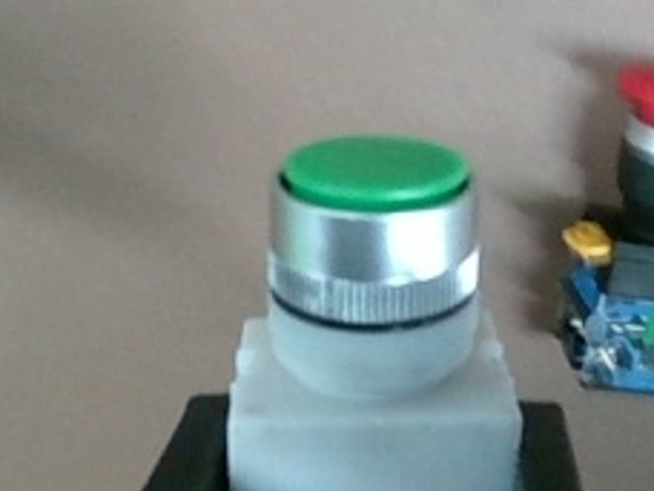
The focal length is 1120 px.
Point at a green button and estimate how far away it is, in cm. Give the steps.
Location: (342, 173)
Endpoints: (282, 173), (468, 173)
Size in the image = 468 - 282 = 186 px
Real size ≈ 2.4 cm
Depth = focal length * real size / size in the image = 1120 * 2.4 / 186 = 14.5 cm
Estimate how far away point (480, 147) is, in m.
0.28
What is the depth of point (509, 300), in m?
0.29
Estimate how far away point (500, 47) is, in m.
0.28
